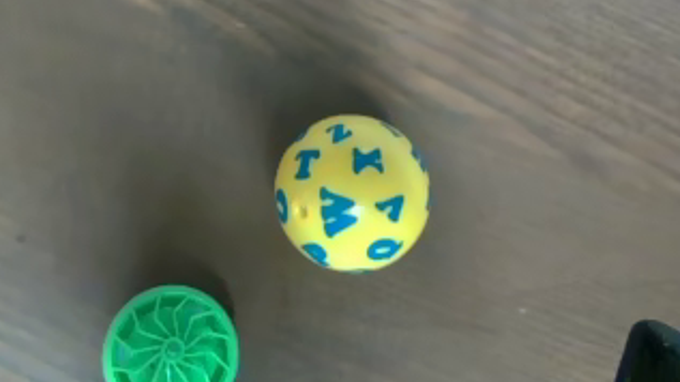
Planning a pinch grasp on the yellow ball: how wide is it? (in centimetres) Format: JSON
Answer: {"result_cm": 6.0}
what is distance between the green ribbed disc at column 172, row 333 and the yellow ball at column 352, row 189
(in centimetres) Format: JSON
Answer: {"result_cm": 8.8}
